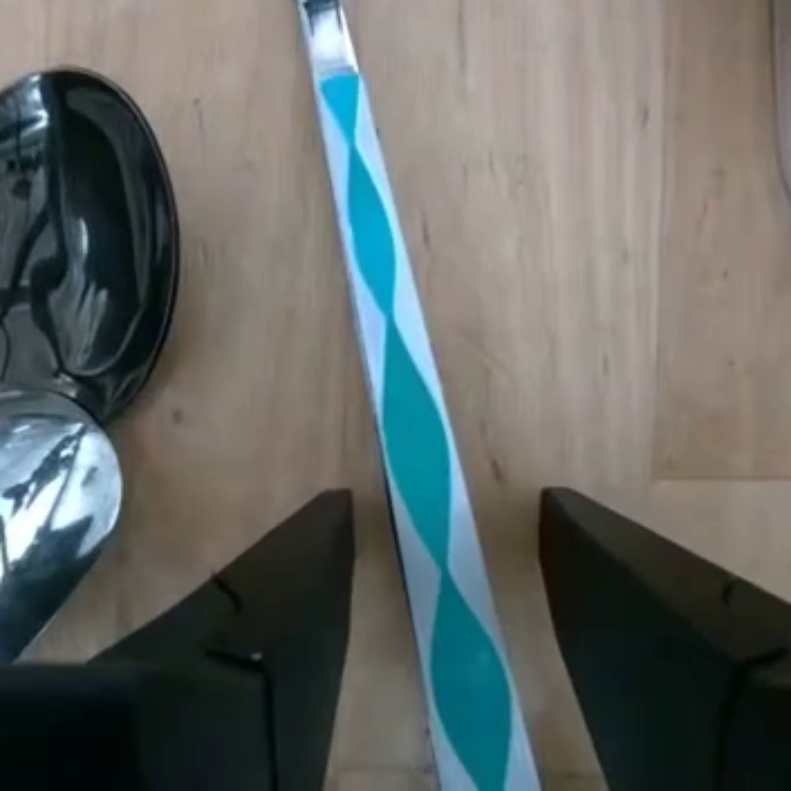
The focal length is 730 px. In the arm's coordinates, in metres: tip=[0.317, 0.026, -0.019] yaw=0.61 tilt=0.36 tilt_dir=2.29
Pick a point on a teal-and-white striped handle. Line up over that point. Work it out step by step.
Teal-and-white striped handle: pixel (404, 411)
Where the gripper would land: (443, 514)
Gap right in the picture ≈ -0.006 m
Gap up in the picture ≈ 0.016 m
Picture right, in the arm's axes = (cos(yaw), sin(yaw)) = (cos(0.61), sin(0.61)) = (0.820, 0.573)
Picture up, in the arm's axes = (-sin(yaw), cos(yaw)) = (-0.573, 0.820)
Move = gap right × picture right + gap up × picture up = -0.006 × (0.820, 0.573) + 0.016 × (-0.573, 0.820) = (-0.014, 0.010) m
Goal = tip + move = (0.317, 0.026) + (-0.014, 0.010) = (0.303, 0.036) m
Length of the move = √((-0.014)² + 0.010²) = 0.017 m
Lined up before the move (within 0.02 m)? 0.017 < 0.02, so yes
